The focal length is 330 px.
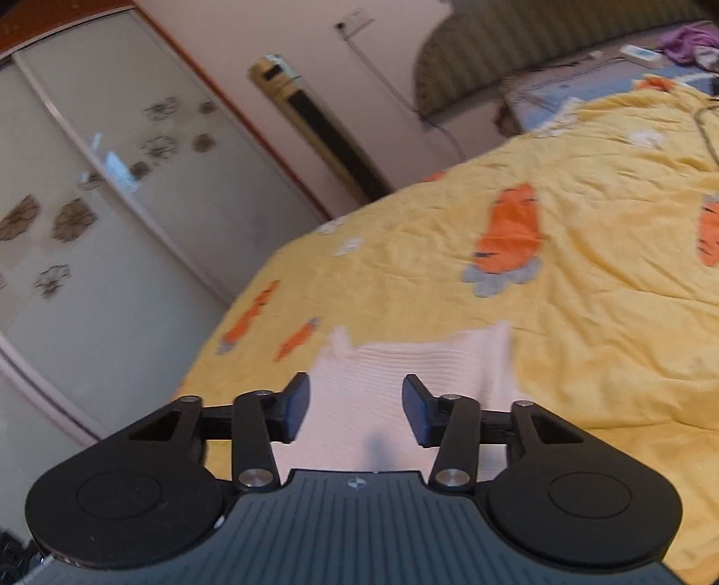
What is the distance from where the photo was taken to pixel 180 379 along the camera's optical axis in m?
1.008

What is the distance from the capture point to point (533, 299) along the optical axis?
0.270 m

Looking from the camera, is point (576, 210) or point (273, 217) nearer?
point (576, 210)

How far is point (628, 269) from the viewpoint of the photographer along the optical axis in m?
0.212

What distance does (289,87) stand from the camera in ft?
2.831

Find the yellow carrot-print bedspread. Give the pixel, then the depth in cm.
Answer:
(584,342), 20.3 cm

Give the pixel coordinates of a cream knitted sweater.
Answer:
(418, 360)

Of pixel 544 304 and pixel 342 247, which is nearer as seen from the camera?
pixel 544 304

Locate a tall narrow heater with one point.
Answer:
(324, 122)

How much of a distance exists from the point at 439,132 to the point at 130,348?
1422mm

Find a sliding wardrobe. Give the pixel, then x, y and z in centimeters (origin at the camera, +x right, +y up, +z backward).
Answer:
(104, 203), at (-88.6, 34.8, -89.9)

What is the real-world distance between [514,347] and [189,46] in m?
1.890

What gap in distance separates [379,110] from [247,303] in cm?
100.6

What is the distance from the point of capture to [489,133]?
3.808 feet

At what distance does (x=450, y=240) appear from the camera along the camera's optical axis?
0.432 metres

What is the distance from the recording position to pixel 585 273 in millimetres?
240

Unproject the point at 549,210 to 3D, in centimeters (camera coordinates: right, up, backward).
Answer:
(22.4, 10.5, -32.8)

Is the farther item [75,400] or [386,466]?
[75,400]

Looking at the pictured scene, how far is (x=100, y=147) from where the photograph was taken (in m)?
0.879

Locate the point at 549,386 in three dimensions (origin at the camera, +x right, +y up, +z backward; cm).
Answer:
(13.8, -6.0, -20.3)

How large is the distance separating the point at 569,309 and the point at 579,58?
3.764 feet
